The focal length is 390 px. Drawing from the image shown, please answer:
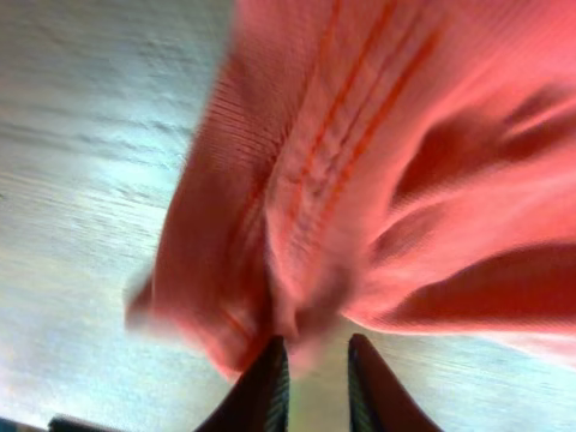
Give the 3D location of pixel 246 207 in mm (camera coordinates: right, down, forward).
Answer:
(-11, -2, 104)

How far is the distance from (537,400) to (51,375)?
0.289m

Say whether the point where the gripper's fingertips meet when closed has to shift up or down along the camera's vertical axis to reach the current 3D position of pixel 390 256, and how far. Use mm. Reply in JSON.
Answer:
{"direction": "up", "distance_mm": 24}

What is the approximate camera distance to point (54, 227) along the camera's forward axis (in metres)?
0.143

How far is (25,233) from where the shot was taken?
0.497 ft

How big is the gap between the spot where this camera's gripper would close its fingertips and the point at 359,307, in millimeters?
19

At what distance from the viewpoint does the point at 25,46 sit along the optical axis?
0.093 m

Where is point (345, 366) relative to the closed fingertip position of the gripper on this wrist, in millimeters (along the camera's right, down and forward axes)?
(16, 28, 63)

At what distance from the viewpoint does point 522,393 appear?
0.446 ft

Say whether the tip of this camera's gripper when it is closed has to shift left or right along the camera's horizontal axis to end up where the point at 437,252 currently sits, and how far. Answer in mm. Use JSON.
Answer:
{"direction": "right", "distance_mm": 28}

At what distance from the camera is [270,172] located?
0.094m

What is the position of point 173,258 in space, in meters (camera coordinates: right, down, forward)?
(-0.036, 0.014, 0.127)

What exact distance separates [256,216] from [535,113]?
67 mm

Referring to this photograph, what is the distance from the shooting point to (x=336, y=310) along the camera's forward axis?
0.111 m

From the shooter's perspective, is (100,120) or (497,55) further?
(100,120)

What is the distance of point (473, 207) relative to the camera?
79mm

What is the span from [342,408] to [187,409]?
114 millimetres

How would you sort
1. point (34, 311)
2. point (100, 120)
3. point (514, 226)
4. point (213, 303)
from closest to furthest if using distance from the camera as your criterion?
point (514, 226) → point (100, 120) → point (213, 303) → point (34, 311)

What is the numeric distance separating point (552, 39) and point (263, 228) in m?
0.074

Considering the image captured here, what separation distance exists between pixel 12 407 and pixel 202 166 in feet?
1.328

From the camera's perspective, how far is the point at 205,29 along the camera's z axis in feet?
0.254

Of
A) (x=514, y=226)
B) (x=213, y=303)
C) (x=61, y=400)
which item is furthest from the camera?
(x=61, y=400)

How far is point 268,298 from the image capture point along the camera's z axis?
0.119 metres

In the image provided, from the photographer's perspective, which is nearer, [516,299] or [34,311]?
[516,299]

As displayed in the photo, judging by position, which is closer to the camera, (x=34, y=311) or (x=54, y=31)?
(x=54, y=31)

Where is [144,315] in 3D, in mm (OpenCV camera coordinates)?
(-61, 42, 172)

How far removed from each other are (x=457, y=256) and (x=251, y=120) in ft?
0.188
